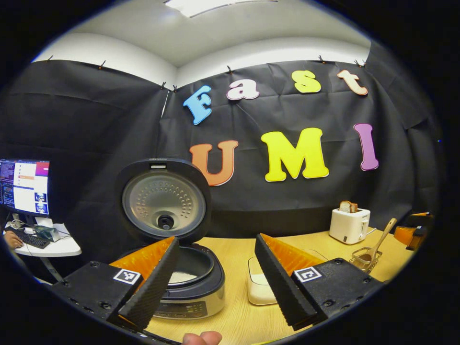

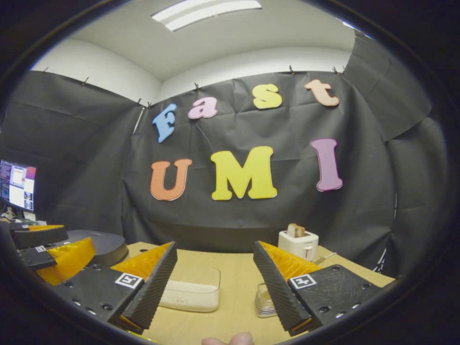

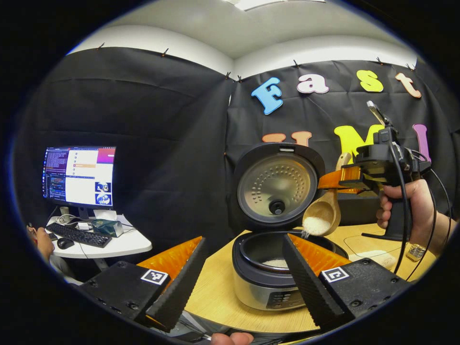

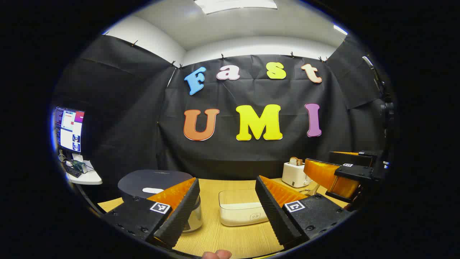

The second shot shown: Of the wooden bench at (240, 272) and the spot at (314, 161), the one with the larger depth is the spot at (314, 161).
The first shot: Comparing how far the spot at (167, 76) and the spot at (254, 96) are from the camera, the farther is the spot at (167, 76).
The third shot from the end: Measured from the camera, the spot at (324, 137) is 76.6 centimetres away.
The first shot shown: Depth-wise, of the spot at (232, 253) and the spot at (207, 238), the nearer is the spot at (232, 253).
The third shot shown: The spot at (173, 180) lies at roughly 86.4 centimetres from the camera.
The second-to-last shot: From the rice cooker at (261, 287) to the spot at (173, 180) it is 81.2 centimetres.
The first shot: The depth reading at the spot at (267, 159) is 75.1 centimetres.
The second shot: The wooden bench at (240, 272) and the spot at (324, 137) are 88.1 centimetres apart.
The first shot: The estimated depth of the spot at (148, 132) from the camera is 94.4 centimetres.
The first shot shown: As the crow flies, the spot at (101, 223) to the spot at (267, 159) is 103.4 centimetres.
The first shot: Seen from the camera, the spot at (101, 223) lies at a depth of 61.5 centimetres.
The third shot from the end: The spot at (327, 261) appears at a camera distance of 50.2 centimetres.
